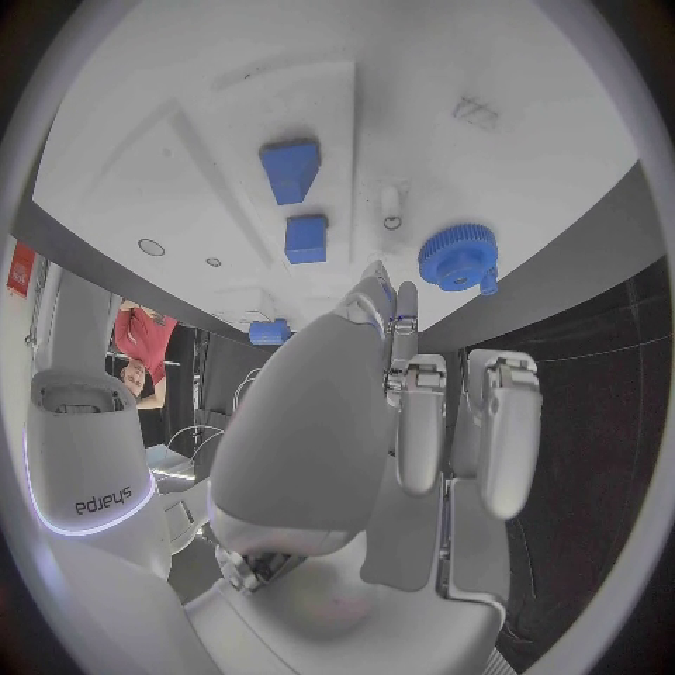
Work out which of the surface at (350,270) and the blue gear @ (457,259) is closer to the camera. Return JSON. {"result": "blue gear @ (457,259)"}
